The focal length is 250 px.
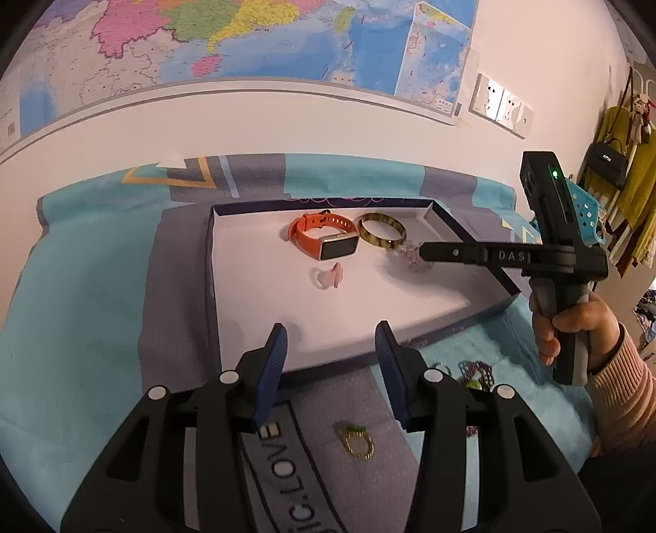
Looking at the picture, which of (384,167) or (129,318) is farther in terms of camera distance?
(384,167)

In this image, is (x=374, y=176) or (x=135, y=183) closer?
(x=135, y=183)

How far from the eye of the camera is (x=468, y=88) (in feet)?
1.09

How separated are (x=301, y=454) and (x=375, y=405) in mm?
61

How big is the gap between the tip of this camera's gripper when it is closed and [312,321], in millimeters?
66

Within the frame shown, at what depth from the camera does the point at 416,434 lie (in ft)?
0.45

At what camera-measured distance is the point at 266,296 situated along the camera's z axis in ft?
0.67

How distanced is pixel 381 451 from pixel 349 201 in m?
0.26

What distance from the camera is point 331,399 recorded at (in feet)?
0.50

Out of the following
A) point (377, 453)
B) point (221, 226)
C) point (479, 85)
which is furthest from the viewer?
point (479, 85)

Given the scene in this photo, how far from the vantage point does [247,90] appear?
0.26 m

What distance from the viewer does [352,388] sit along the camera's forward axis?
0.526ft

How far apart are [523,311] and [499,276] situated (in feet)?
0.21

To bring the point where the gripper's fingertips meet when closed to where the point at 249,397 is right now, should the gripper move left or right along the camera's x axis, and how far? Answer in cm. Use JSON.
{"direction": "left", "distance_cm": 2.6}

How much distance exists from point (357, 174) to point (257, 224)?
0.640 feet

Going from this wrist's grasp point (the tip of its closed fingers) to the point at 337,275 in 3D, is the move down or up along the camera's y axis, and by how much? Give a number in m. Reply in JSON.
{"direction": "up", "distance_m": 0.025}

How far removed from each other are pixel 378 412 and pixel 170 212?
30.5 centimetres

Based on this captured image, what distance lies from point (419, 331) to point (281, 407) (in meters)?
0.13

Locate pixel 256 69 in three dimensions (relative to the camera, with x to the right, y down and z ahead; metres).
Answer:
(-0.094, -0.251, 0.241)

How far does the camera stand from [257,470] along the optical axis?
106mm

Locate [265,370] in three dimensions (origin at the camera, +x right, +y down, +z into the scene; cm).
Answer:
(-2.3, 3.8, 8.3)

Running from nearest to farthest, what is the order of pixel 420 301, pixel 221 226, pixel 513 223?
pixel 420 301, pixel 221 226, pixel 513 223

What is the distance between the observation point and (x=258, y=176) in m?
0.33

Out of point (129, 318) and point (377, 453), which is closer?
point (377, 453)

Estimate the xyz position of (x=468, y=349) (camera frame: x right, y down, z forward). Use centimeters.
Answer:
(12.8, 7.8, 19.7)

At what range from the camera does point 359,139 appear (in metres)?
0.36

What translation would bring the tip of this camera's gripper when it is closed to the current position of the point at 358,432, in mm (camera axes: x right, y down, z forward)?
(19, 73, 5)
